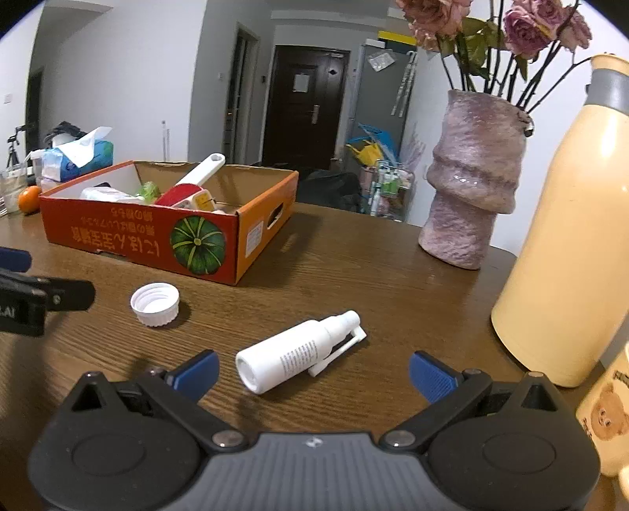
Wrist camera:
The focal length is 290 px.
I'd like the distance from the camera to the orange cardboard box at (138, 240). About 0.253 m.
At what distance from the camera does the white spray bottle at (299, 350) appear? About 0.174 m.
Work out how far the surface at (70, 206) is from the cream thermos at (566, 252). About 0.499 m.
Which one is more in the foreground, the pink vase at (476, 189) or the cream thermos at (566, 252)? The cream thermos.
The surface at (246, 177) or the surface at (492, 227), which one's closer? The surface at (492, 227).
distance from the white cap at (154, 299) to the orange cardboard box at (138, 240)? About 0.087 m.
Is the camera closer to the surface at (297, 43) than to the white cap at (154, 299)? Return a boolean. False
